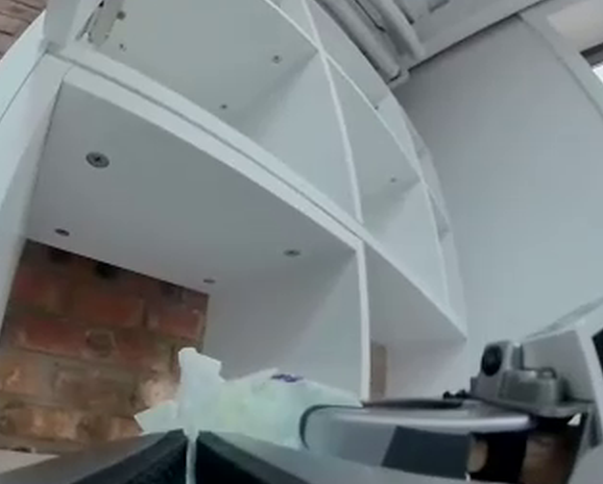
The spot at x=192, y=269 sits 31 centimetres from the camera.
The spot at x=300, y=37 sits 42 centimetres from the camera.
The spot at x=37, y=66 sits 9 centimetres from the camera.
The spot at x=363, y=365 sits 24 centimetres from the camera.
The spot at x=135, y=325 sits 36 centimetres from the camera.
